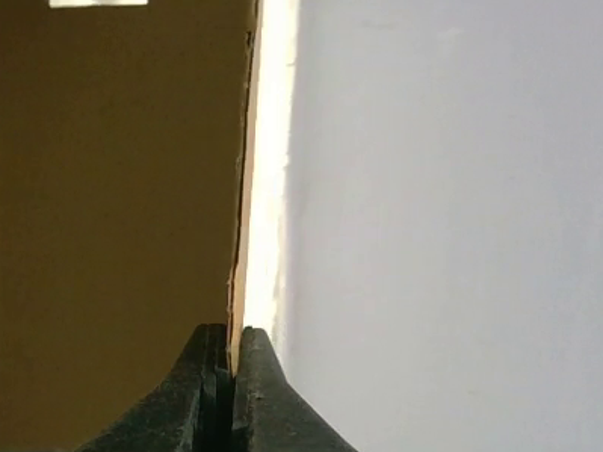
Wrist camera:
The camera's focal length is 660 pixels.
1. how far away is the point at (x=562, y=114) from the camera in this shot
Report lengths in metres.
0.487 m
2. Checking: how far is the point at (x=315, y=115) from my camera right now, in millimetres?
540 mm
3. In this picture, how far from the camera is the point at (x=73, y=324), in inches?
6.9 in
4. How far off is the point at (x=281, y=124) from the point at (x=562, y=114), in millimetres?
206 mm
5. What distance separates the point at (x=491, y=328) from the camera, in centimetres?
53.7 cm
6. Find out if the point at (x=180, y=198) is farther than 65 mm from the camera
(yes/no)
yes
